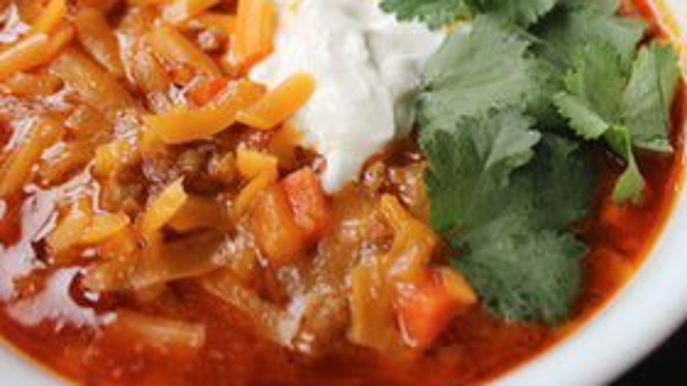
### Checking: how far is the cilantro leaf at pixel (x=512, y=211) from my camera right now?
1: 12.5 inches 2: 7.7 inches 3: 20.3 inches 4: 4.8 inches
1

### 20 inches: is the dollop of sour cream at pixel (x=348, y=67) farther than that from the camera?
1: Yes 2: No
2

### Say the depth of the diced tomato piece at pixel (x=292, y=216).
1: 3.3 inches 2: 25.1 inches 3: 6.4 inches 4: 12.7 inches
4

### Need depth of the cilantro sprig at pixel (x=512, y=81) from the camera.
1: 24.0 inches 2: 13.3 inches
2

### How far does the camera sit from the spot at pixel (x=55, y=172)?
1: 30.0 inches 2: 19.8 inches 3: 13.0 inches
3

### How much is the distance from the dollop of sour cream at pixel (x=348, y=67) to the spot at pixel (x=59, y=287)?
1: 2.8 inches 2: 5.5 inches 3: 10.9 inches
1

